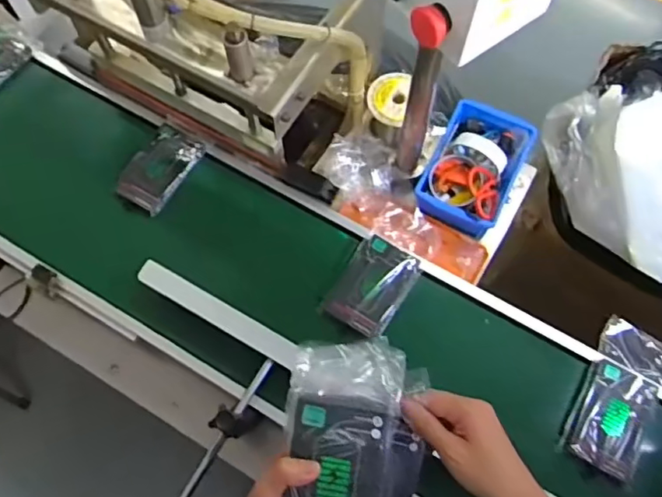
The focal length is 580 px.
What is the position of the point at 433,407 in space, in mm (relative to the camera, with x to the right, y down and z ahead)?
(89, 138, 499)

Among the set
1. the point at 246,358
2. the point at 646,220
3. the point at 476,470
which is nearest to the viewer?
the point at 476,470

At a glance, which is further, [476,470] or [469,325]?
[469,325]

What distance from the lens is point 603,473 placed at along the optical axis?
691mm

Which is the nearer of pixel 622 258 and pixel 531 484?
pixel 531 484

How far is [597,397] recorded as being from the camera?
73.2cm

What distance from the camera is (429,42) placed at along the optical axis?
53.8 cm

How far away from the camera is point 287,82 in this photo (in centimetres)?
69.7

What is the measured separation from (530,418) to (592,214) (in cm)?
51.3

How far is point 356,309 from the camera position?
2.570ft

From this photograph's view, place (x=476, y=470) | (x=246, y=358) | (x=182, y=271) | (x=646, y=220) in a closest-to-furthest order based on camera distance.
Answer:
(x=476, y=470) → (x=246, y=358) → (x=182, y=271) → (x=646, y=220)

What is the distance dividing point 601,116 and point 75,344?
982mm

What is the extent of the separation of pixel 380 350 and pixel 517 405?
0.30 m

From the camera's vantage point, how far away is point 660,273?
101.3cm

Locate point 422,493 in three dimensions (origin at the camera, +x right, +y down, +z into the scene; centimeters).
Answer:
(10.9, 29.3, 69.1)

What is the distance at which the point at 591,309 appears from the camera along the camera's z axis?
1167 millimetres

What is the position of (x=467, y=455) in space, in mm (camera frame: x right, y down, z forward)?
(111, 169, 471)

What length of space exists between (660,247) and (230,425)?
31.25 inches

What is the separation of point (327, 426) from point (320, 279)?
349 mm

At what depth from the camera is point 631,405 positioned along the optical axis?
0.73 m

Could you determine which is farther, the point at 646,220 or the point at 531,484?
the point at 646,220

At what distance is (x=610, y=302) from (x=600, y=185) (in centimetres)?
22.3

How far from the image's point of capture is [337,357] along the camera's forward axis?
523 mm
